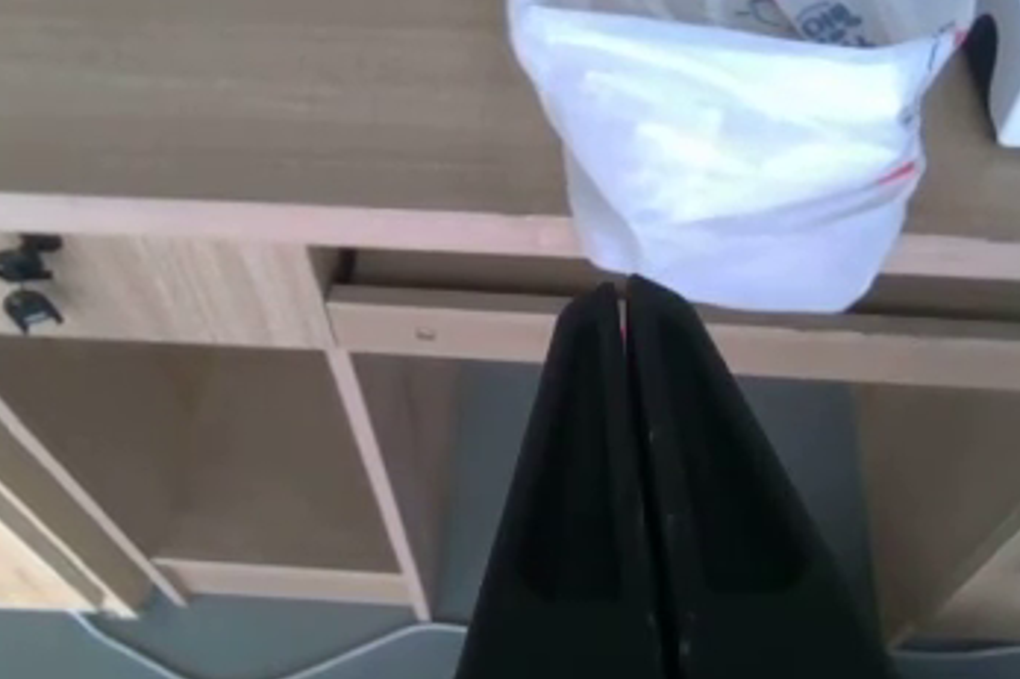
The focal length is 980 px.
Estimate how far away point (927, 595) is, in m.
0.923
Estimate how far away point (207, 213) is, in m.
0.475
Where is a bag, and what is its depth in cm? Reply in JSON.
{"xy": [745, 1], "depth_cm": 55.0}
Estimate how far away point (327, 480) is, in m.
1.039
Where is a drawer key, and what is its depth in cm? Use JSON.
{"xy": [19, 266], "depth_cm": 51.2}
